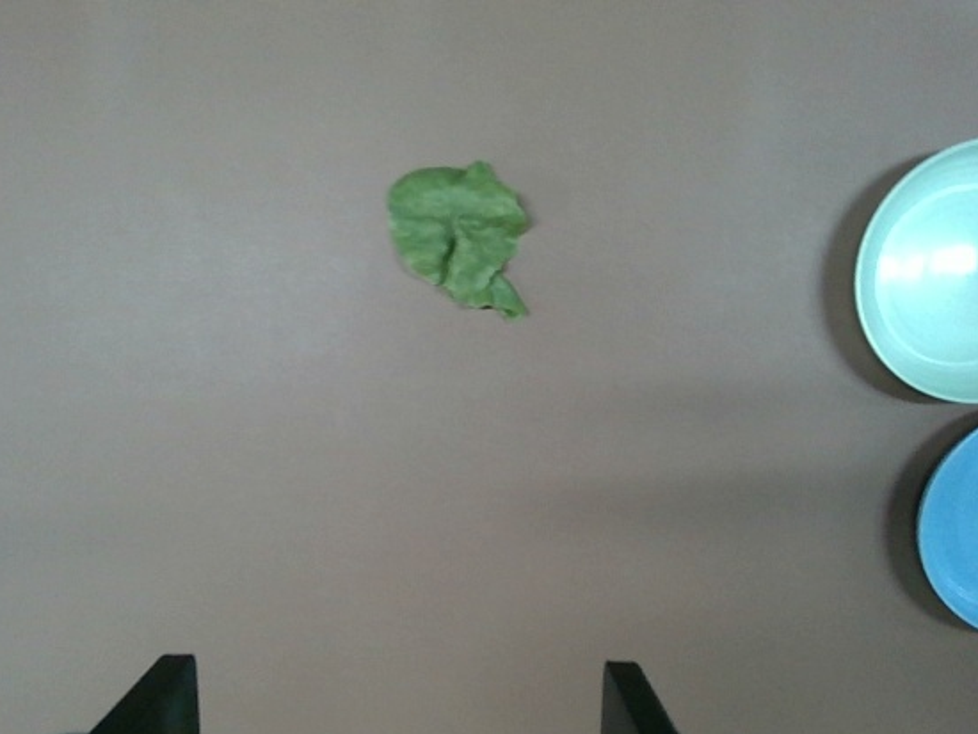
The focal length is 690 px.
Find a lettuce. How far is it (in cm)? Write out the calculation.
Pixel: (457, 239)
Opposite edges: (457, 167), (457, 303)
Size in pixels = 303 − 167 = 136 px
Real size ≈ 10.5 cm
Depth = focal length × real size / size in pixels = 690 × 10.5 / 136 = 53.3 cm
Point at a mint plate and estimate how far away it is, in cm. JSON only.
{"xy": [946, 269], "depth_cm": 53.8}
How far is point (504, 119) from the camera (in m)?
0.545
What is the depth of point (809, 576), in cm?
58.5
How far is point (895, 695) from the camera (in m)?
0.595
